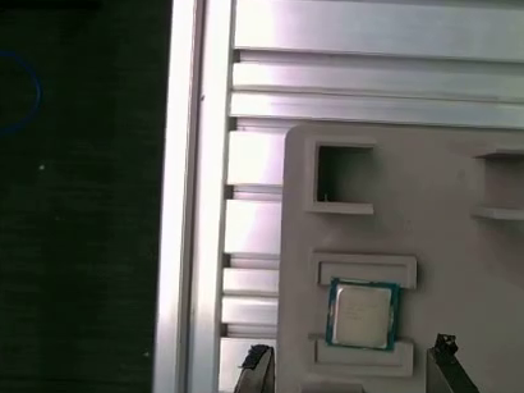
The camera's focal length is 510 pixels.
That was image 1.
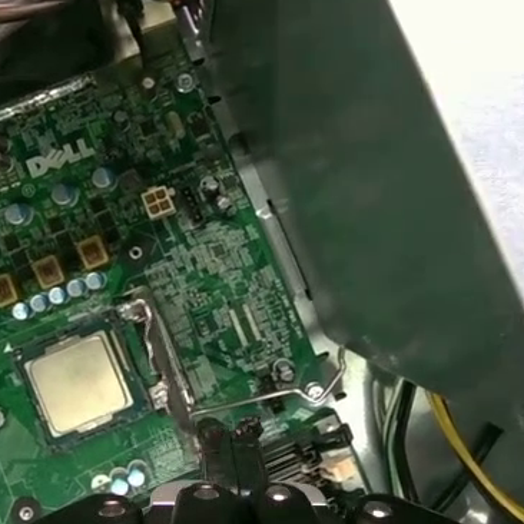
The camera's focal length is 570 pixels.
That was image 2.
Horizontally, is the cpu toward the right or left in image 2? left
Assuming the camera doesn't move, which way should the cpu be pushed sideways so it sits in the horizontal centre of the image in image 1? left
